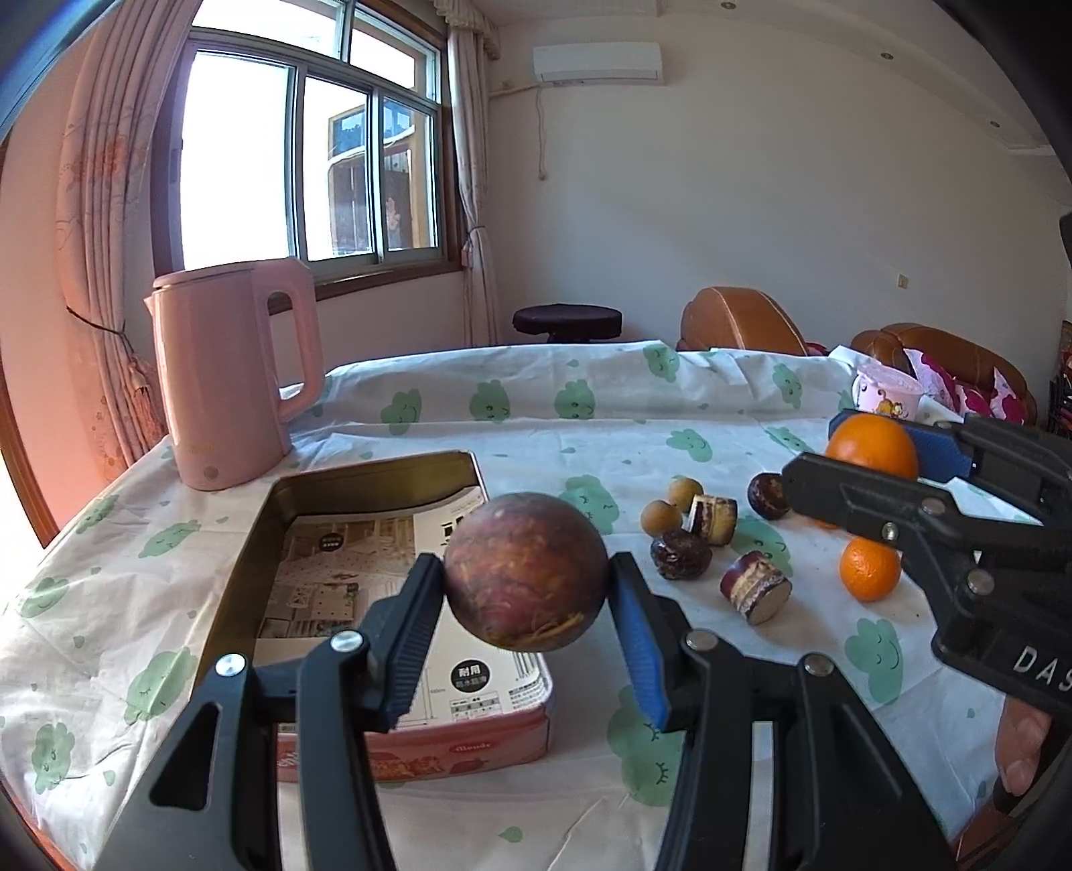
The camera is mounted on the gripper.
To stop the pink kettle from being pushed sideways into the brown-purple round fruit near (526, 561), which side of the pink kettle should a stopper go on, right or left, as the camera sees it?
right
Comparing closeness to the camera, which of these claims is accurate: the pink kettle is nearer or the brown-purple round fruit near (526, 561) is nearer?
the brown-purple round fruit is nearer
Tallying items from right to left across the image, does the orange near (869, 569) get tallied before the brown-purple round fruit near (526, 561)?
yes
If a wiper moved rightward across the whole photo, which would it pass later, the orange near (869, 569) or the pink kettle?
the orange
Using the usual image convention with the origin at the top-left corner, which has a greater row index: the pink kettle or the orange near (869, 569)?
the orange
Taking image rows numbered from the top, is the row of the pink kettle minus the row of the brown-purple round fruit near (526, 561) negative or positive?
negative
